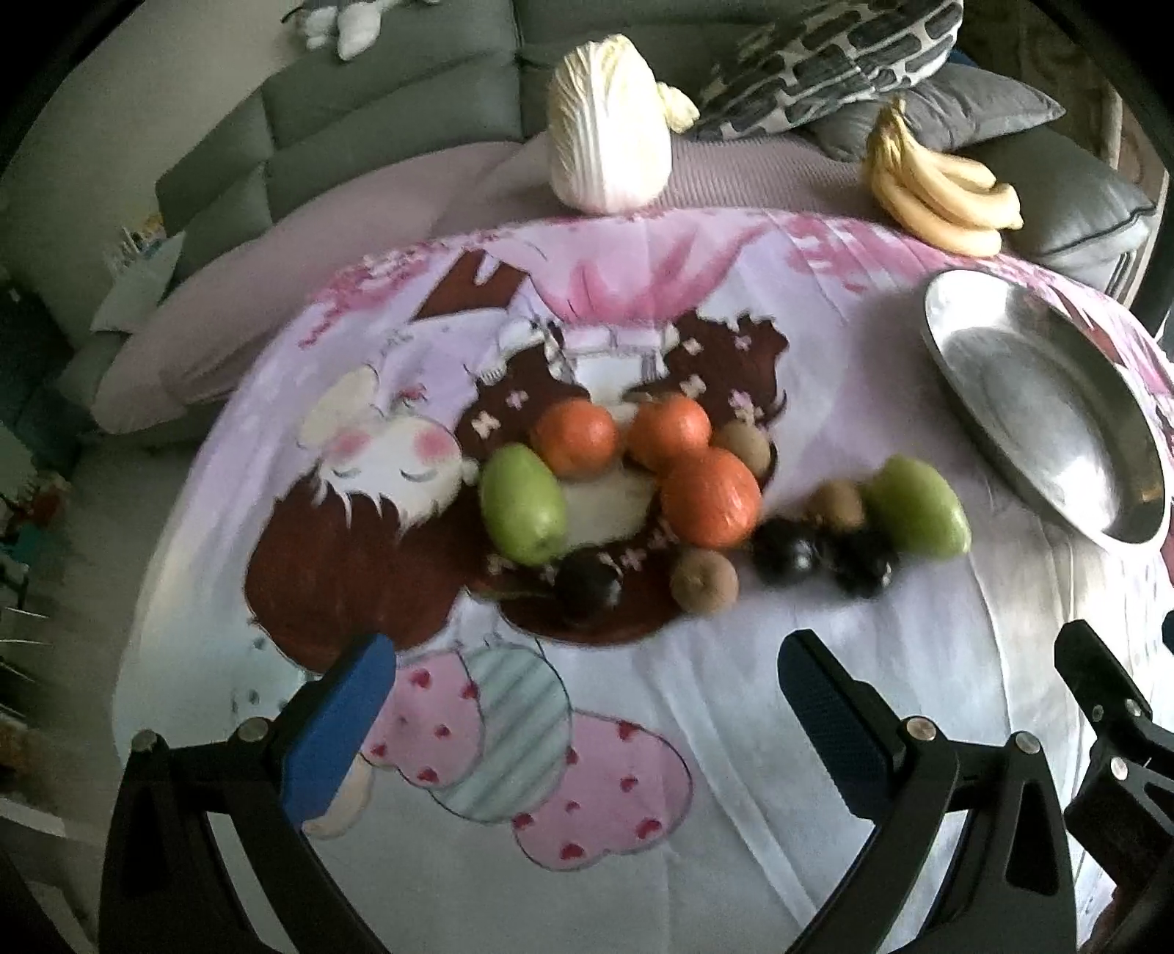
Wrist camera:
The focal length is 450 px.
The maximum extent of the green fruit @ column 523, row 508 is roughly 2 inches.
The range from the camera to the small brown fruit @ column 703, row 584 is 6 inches.
